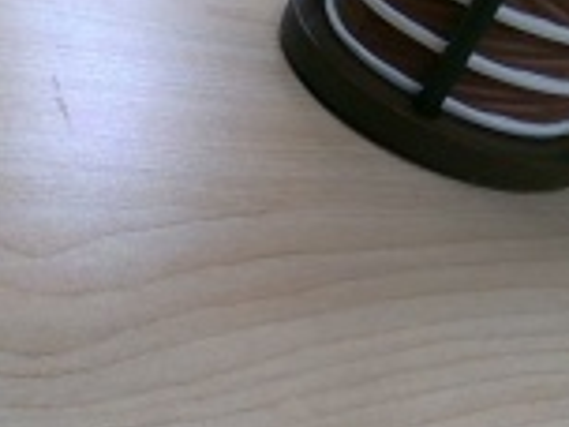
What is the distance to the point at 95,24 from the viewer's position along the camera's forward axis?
235 mm

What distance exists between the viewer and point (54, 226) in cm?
16.8

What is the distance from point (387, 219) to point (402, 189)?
16 millimetres

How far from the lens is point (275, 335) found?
0.169 metres

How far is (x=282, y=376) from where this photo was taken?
0.528ft

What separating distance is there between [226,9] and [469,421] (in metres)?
0.158

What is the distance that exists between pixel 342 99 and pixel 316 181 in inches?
1.36

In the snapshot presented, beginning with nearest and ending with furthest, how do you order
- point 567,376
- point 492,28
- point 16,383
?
point 16,383
point 567,376
point 492,28

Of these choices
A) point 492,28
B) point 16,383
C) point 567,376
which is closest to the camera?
point 16,383

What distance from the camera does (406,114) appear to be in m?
0.231

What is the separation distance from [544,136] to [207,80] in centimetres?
9.5

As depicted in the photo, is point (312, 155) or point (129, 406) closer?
point (129, 406)

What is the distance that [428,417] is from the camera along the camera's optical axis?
0.167 metres

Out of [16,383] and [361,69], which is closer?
[16,383]

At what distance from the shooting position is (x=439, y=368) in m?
0.179

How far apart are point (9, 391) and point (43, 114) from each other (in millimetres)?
84

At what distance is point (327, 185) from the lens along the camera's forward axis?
0.216m

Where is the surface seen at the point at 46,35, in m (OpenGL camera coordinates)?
(-0.067, 0.050, -0.222)

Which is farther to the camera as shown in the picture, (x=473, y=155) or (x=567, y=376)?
(x=473, y=155)

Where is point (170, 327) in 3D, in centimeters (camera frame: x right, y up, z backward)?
(-2.3, -2.3, -16.0)

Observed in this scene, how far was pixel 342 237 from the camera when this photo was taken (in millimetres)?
201

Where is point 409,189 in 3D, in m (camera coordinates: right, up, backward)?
(0.032, 0.006, -0.227)

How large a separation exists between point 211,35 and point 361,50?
4.6cm
